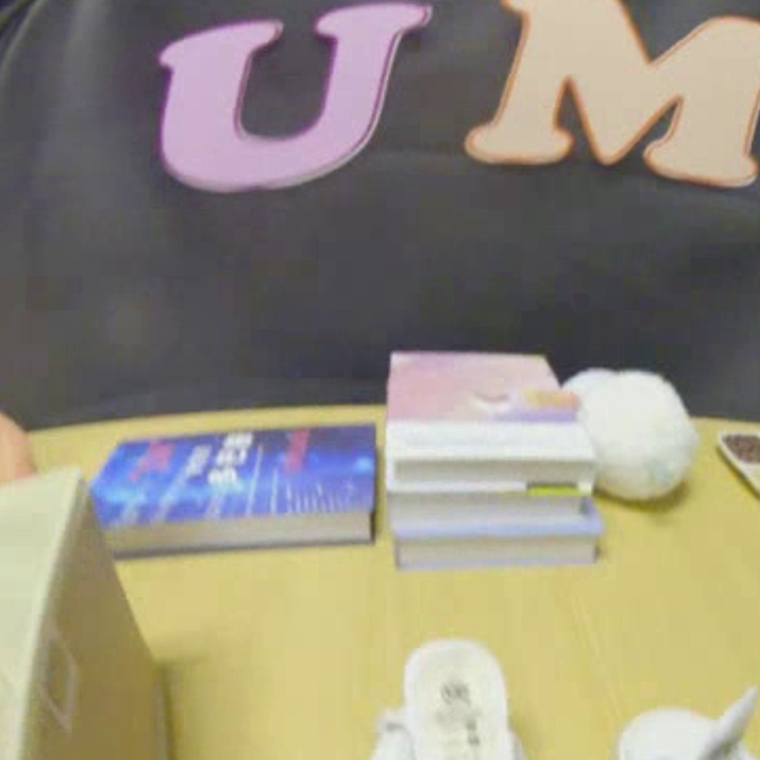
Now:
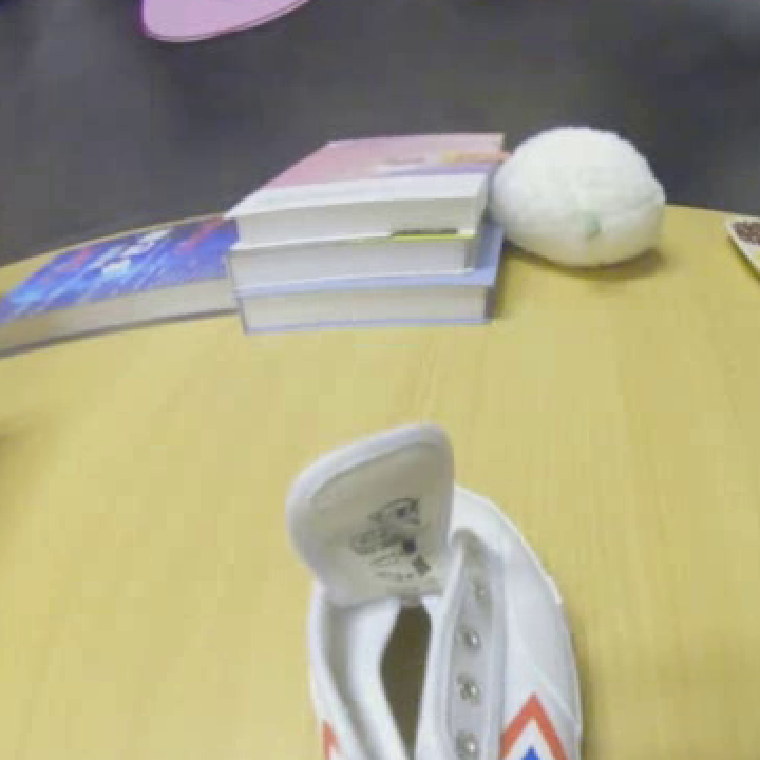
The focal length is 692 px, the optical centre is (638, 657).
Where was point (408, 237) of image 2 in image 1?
[538, 489]
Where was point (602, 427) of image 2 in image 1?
[718, 646]
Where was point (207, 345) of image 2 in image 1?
[357, 571]
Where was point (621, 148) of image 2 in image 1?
[668, 394]
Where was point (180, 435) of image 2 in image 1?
[391, 662]
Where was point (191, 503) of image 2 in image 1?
hidden
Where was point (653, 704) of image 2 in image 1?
out of view
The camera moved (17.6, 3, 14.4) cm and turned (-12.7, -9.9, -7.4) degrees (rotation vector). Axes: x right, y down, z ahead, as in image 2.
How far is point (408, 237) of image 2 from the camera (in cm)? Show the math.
In image 1: (538, 489)
Lens distortion: too large to triangulate
Depth: about 32.9 cm
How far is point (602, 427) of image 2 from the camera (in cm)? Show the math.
In image 1: (718, 646)
Lens distortion: too large to triangulate
Depth: about 34.9 cm
